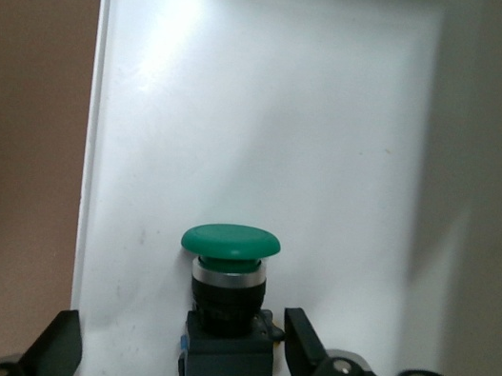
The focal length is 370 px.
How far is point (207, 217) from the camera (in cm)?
16.0
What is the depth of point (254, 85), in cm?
16.0
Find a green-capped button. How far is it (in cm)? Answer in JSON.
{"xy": [226, 247], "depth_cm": 13.1}
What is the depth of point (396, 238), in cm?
16.7
